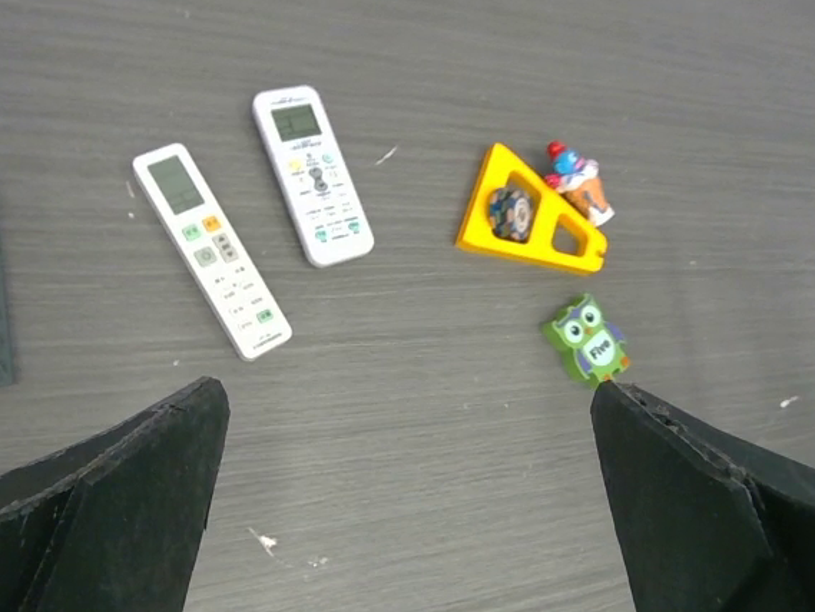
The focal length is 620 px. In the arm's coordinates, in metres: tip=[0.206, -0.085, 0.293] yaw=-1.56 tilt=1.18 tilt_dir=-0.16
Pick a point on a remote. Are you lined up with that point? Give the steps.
Remote: pixel (248, 314)
Where the gripper would land if lowered straight down: (262, 451)
Error right in the image ≈ -0.017 m
Error up in the image ≈ 0.085 m
Image right, in the arm's axes = (cos(yaw), sin(yaw)) = (cos(-1.56), sin(-1.56)) = (0.011, -1.000)
Image up, in the arm's axes = (-sin(yaw), cos(yaw)) = (1.000, 0.011)
Move = error right · image right + error up · image up = -0.017 · (0.011, -1.000) + 0.085 · (1.000, 0.011) = (0.085, 0.018) m
Target = tip + move = (0.206, -0.085) + (0.085, 0.018) = (0.291, -0.067) m
Length of the move = √(0.085² + 0.018²) = 0.087 m
Lined up (within 0.02 m)? 0.087 ≥ 0.02, so no
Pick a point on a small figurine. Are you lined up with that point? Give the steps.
Small figurine: pixel (573, 181)
Where the gripper would land if lowered straight down: (262, 451)
Error right in the image ≈ 0.230 m
Error up in the image ≈ 0.220 m
Image right, in the arm's axes = (cos(yaw), sin(yaw)) = (cos(-1.56), sin(-1.56)) = (0.011, -1.000)
Image up, in the arm's axes = (-sin(yaw), cos(yaw)) = (1.000, 0.011)
Move = error right · image right + error up · image up = 0.230 · (0.011, -1.000) + 0.220 · (1.000, 0.011) = (0.223, -0.228) m
Target = tip + move = (0.206, -0.085) + (0.223, -0.228) = (0.429, -0.313) m
Length of the move = √(0.223² + (-0.228)²) = 0.319 m
Lined up (within 0.02 m)? 0.319 ≥ 0.02, so no
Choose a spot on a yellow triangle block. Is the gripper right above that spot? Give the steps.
Yellow triangle block: pixel (502, 171)
Where the gripper would land if lowered straight down: (262, 451)
Error right in the image ≈ 0.172 m
Error up in the image ≈ 0.225 m
Image right, in the arm's axes = (cos(yaw), sin(yaw)) = (cos(-1.56), sin(-1.56)) = (0.011, -1.000)
Image up, in the arm's axes = (-sin(yaw), cos(yaw)) = (1.000, 0.011)
Move = error right · image right + error up · image up = 0.172 · (0.011, -1.000) + 0.225 · (1.000, 0.011) = (0.227, -0.170) m
Target = tip + move = (0.206, -0.085) + (0.227, -0.170) = (0.433, -0.255) m
Length of the move = √(0.227² + (-0.170)²) = 0.284 m
Lined up (within 0.02 m)? 0.284 ≥ 0.02, so no
